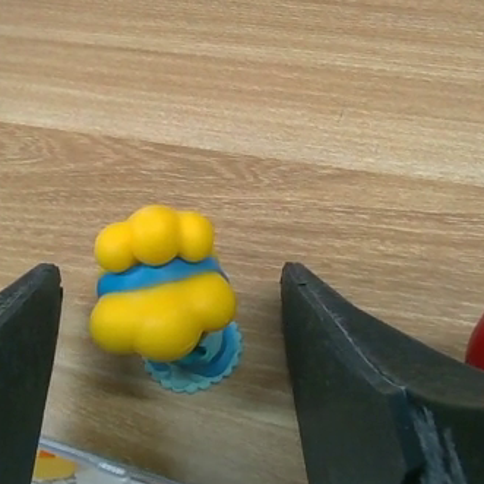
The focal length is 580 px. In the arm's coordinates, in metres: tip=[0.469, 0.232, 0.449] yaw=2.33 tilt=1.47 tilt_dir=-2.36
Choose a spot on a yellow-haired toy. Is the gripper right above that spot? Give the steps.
Yellow-haired toy: at (167, 301)
Spot straight below the gripper: (179, 296)
Gap right in the image ≈ 0.009 m (measured parallel to the ground, though from here the point appears left of the landing spot)
Gap up in the image ≈ -0.022 m
Image right, in the arm's axes = (cos(yaw), sin(yaw)) = (cos(2.33), sin(2.33)) = (-0.688, 0.725)
Image up, in the arm's axes = (-sin(yaw), cos(yaw)) = (-0.725, -0.688)
Move = gap right × image right + gap up × image up = 0.009 × (-0.688, 0.725) + (-0.022) × (-0.725, -0.688) = (0.010, 0.022) m
New position = tip + move = (0.469, 0.232) + (0.010, 0.022) = (0.479, 0.254) m
Length of the move = √(0.010² + 0.022²) = 0.024 m
Lined up (within 0.02 m)? 0.024 ≥ 0.02, so no
